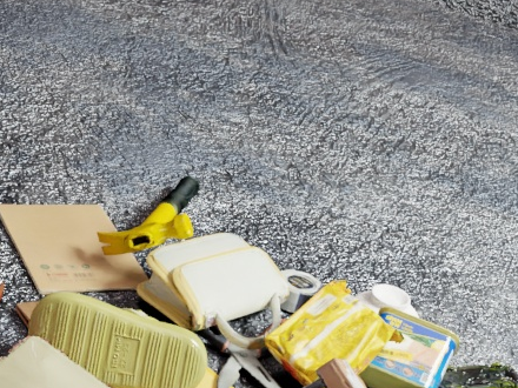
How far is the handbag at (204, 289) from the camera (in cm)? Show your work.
Edges: (146, 265), (281, 311)
Actual size across the line of sight ~ 17.0 cm
Size in pixels = sqrt((281 - 146)**2 + (311 - 265)**2) = 143 px
Focal length ~ 1080 px
Distance = focal length * actual size / size in pixels = 1080 * 17.0 / 143 = 128.4 cm
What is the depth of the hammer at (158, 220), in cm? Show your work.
Edges: (102, 249), (199, 186)
Actual size across the line of sight ~ 15.3 cm
Size in pixels = sqrt((199 - 102)**2 + (249 - 186)**2) = 116 px
Distance = focal length * actual size / size in pixels = 1080 * 15.3 / 116 = 142.4 cm
